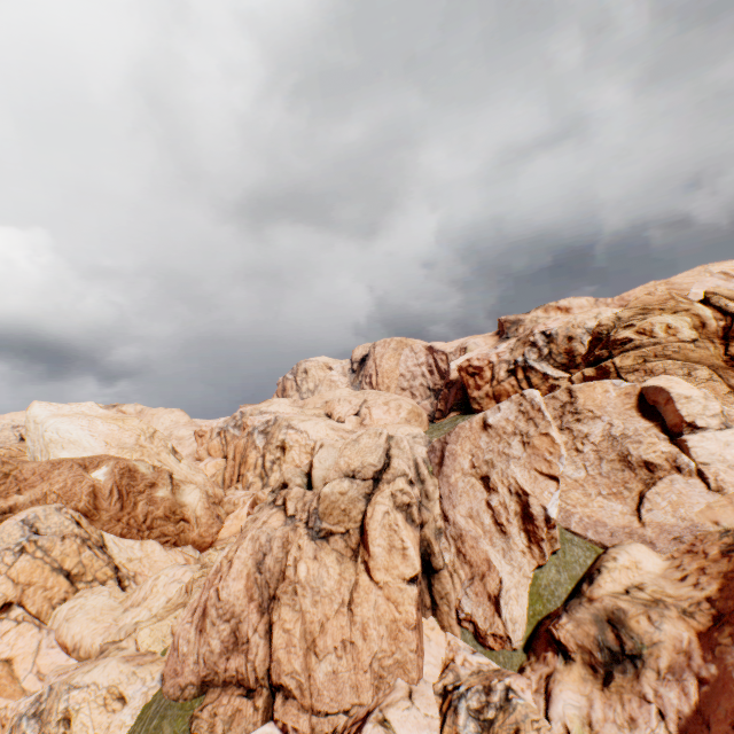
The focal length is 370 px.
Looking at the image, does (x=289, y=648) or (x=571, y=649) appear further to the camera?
(x=289, y=648)

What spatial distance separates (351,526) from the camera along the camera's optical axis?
49.0 feet

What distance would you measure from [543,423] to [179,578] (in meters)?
26.1

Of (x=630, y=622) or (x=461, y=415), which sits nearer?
(x=630, y=622)

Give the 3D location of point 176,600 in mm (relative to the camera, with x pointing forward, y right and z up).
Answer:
(21609, -11244, -13742)

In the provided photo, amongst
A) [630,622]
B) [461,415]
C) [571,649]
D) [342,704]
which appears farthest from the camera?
[461,415]

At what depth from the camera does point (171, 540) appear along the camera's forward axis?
3775 centimetres

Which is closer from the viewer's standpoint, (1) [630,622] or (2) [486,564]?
(1) [630,622]

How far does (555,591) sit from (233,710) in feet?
38.0

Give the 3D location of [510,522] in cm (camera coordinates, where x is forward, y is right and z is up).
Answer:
(1314, 515, -556)

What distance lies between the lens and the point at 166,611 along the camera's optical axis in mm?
20875

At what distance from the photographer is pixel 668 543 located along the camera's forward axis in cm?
1155

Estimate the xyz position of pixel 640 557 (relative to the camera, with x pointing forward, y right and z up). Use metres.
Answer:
(11.17, 8.33, -5.81)

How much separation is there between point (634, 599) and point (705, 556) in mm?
2406

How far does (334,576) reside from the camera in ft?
44.4

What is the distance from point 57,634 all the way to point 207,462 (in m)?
53.0

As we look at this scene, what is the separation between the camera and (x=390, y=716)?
9984 millimetres

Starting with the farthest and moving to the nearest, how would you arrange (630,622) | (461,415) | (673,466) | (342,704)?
(461,415)
(673,466)
(342,704)
(630,622)

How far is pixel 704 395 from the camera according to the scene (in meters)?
13.1

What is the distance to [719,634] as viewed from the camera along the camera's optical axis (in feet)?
26.0

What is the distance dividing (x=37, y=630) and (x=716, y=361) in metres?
40.5

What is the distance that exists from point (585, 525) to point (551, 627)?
407 centimetres

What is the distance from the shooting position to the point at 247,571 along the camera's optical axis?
14.7 meters
